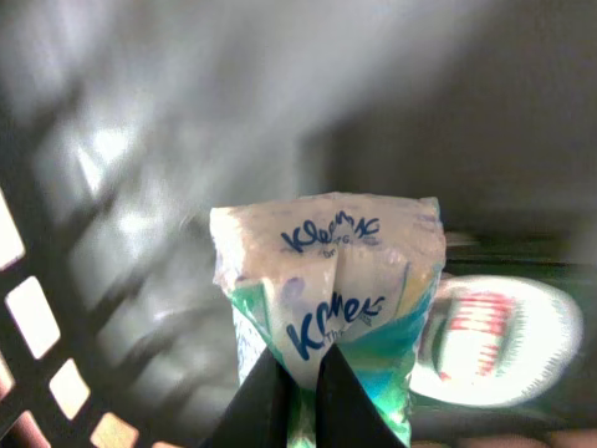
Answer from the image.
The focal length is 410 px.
[INFO] the spot at [153, 274] camera distance: 150 mm.
[INFO] camera-to-spot at [141, 266] distance: 149 mm.
[INFO] spatial distance the spot at [153, 274] to the spot at [142, 220]: 22 mm.
[INFO] camera-to-spot at [498, 91] distance: 120 mm.
[INFO] the spot at [588, 279] depth (from camera): 146 mm.
